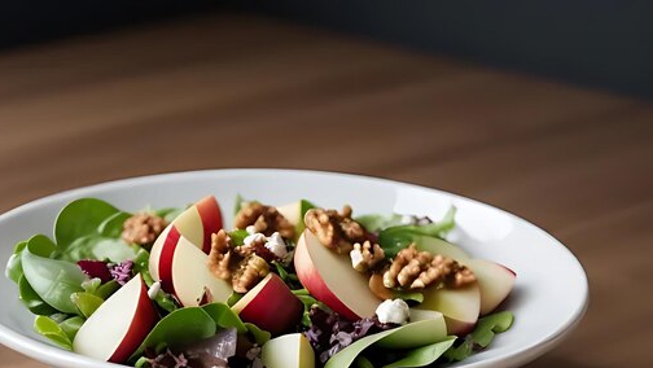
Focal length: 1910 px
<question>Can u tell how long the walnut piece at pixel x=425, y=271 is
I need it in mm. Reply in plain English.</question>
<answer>It's about 39 mm long.</answer>
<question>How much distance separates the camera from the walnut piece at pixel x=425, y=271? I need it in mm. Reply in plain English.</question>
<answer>That's 710 mm.</answer>
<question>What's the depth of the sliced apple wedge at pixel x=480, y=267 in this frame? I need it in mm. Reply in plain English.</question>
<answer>Around 738 mm.</answer>
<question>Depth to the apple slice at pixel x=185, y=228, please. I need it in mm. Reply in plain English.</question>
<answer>Somewhere near 762 mm.</answer>
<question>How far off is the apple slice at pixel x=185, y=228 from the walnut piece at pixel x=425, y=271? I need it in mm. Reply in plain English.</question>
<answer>They're about 106 mm apart.</answer>
